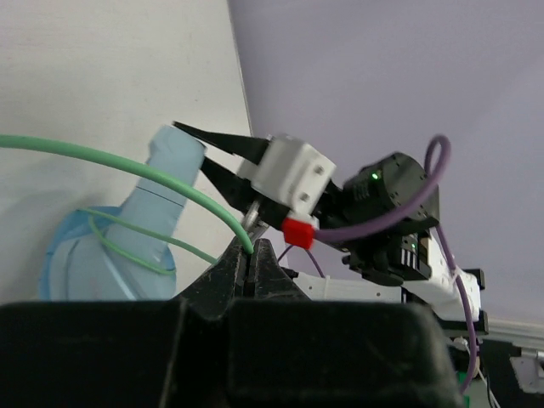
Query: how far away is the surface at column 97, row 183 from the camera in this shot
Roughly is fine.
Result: 42 centimetres
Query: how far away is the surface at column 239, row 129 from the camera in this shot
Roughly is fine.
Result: 75 centimetres
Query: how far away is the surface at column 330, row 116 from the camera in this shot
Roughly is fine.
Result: 78 centimetres
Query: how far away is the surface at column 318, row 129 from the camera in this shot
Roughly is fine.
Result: 80 centimetres
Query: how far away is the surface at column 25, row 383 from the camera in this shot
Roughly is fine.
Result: 3 centimetres
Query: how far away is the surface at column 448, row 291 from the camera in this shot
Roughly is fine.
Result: 42 centimetres
